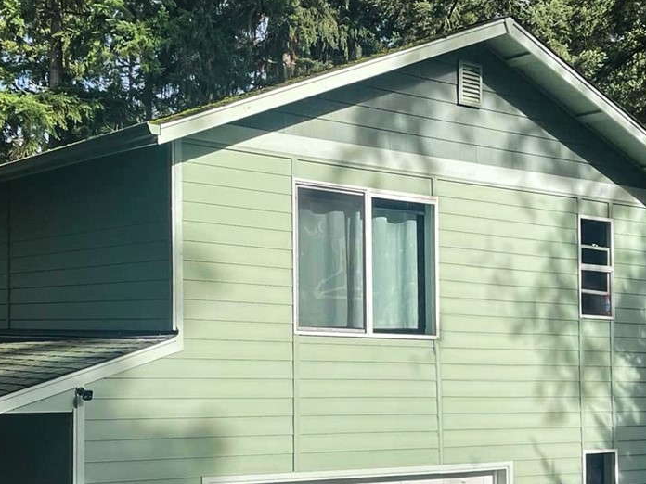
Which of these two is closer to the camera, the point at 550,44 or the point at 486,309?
the point at 486,309

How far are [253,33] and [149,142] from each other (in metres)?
20.6

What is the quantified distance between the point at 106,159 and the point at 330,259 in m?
2.48

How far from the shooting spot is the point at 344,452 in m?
11.2

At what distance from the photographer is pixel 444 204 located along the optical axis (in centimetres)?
1212

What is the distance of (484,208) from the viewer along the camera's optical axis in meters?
12.5

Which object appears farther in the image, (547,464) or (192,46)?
(192,46)

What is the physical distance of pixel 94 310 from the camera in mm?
11170

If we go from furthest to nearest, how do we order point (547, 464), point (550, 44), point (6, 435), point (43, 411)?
point (550, 44) > point (547, 464) > point (6, 435) > point (43, 411)

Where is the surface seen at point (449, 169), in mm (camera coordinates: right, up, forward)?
(1403, 807, 12206)

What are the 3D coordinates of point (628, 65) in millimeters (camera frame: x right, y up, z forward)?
(5824, 3367, 20961)

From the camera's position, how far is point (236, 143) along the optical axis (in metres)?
10.5

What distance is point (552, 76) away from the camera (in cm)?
1272

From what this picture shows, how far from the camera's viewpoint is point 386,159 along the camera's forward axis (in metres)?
11.7

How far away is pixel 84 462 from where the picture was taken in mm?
9419

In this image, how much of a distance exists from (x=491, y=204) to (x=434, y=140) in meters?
1.09

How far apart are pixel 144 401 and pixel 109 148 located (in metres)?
2.30

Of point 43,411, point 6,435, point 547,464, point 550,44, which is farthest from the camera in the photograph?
point 550,44

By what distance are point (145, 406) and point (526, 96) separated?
605 centimetres

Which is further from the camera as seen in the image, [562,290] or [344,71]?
[562,290]

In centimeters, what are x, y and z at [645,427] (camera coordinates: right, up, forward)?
(411, -237, 1405)

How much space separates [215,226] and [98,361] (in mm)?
1734

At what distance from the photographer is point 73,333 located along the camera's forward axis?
11375mm
